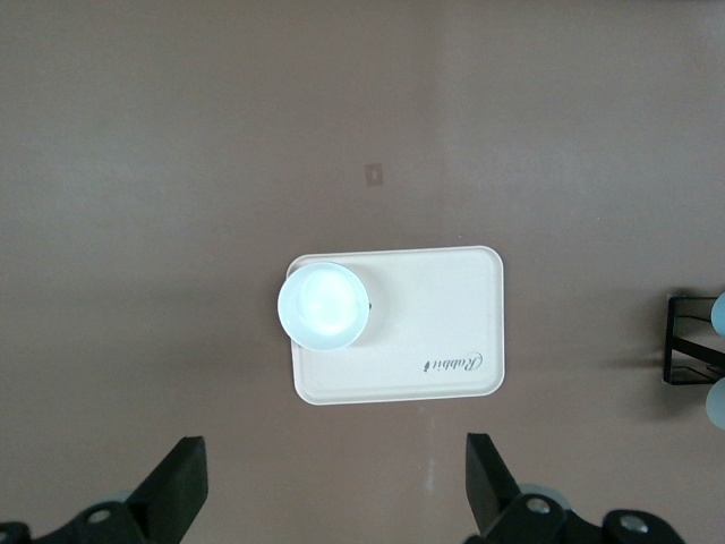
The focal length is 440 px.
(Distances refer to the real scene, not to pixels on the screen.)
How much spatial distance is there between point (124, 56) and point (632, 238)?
75.0 centimetres

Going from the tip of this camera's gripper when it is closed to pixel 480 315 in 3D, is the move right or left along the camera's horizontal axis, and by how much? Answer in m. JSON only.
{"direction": "right", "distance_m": 0.176}

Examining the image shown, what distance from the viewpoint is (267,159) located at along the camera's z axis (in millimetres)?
605

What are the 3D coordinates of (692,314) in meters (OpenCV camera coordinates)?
(0.478, 0.055, 0.636)

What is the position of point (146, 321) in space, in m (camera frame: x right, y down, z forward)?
(-0.317, 0.064, 0.631)

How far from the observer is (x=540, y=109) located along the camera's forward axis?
0.601 meters

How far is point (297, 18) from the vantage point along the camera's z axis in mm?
583

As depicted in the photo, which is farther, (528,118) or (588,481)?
(588,481)

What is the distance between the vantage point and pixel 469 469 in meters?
0.141

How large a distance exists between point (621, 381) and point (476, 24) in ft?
1.812

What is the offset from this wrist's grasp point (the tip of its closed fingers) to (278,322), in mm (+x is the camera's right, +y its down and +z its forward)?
(-116, 3, 469)

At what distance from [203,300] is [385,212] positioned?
0.289 metres

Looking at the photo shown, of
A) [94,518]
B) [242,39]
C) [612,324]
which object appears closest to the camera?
[94,518]

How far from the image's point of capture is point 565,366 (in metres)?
0.648

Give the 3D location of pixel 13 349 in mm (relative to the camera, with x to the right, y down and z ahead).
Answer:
(-514, 106, 633)

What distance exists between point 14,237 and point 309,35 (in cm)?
50.0

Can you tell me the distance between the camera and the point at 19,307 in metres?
0.626

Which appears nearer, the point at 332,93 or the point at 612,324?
the point at 332,93

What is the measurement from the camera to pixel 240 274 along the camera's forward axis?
0.624 meters

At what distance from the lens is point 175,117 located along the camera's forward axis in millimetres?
596

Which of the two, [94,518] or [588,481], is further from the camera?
[588,481]

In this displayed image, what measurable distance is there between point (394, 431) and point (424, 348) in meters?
0.134

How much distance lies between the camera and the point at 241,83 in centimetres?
59.2

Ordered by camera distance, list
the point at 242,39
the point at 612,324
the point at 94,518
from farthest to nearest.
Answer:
1. the point at 612,324
2. the point at 242,39
3. the point at 94,518

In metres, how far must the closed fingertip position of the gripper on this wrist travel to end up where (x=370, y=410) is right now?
0.506

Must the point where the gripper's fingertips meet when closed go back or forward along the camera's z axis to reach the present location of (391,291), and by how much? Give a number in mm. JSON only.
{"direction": "forward", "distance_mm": 465}

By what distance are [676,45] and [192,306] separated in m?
0.762
